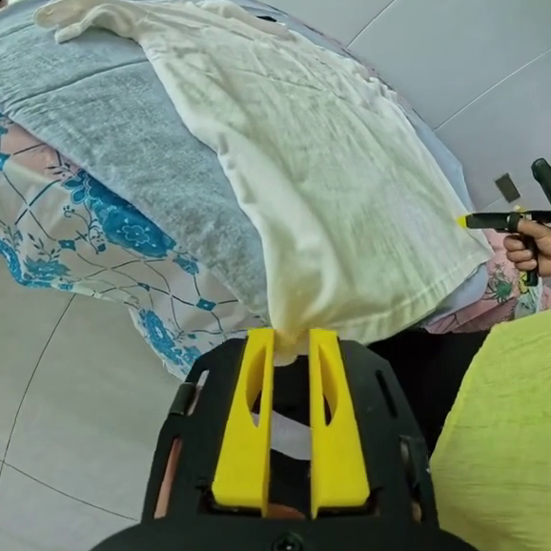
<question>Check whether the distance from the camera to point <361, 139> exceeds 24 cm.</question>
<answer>yes</answer>
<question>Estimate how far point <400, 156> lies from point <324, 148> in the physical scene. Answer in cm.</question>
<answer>28.6 cm</answer>
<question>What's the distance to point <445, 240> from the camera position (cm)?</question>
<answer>49.4 cm</answer>
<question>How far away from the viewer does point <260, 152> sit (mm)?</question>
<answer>311 mm</answer>
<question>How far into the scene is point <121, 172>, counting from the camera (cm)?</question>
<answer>21.5 cm</answer>
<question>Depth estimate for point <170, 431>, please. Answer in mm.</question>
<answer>67 mm</answer>
